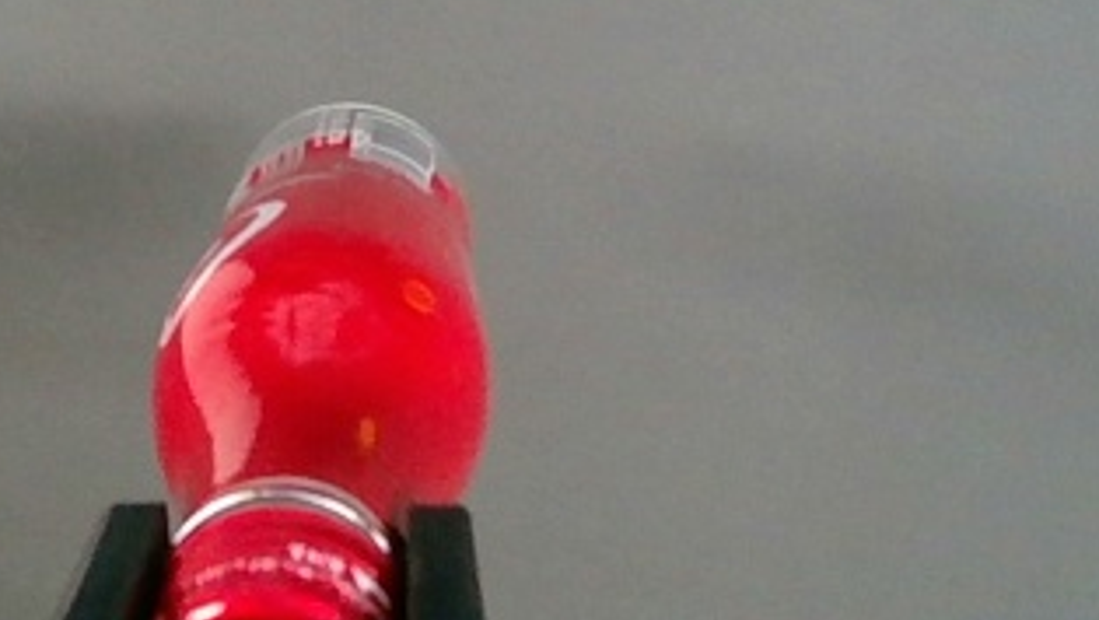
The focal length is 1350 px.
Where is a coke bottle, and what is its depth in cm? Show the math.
Location: (323, 373)
Edge pixels: (159, 454), (474, 464)
Size in pixels = √((474 - 159)² + (464 - 454)²) = 315 px
True size ≈ 4.4 cm
Distance = focal length · true size / size in pixels = 1350 · 4.4 / 315 = 18.9 cm
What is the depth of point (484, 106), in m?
0.530
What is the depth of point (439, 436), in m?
0.181
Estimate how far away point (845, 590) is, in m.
0.582
